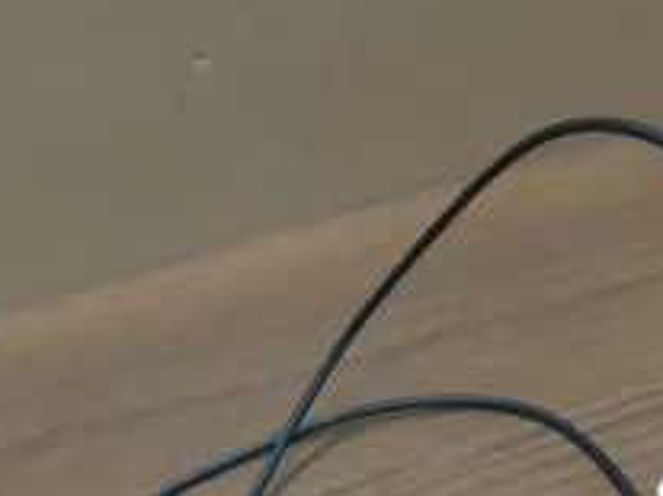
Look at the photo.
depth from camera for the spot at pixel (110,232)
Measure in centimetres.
I'd estimate 62.7 centimetres.

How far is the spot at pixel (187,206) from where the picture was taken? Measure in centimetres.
The spot at pixel (187,206) sits about 62.7 centimetres away.

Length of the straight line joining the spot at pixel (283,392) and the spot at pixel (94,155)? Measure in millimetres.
211 millimetres or so.

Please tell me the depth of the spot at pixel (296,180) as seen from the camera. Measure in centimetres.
That's 63.0 centimetres.

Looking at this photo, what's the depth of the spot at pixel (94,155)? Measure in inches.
It's 23.9 inches away.

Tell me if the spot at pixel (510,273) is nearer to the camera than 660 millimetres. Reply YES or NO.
YES

